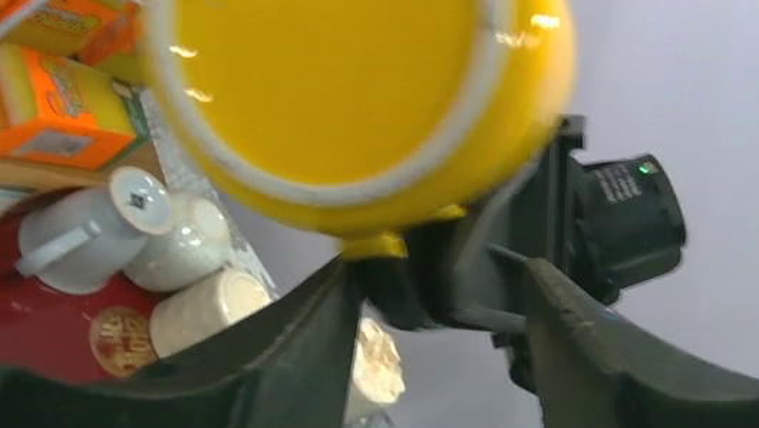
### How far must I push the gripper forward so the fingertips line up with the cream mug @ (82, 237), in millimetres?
179

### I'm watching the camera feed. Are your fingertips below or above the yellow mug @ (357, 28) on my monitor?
below

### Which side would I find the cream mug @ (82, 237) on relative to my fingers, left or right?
left

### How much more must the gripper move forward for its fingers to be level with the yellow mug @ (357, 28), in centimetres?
1.0

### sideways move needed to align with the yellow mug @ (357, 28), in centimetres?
1.5 left

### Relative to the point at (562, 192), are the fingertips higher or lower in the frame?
lower

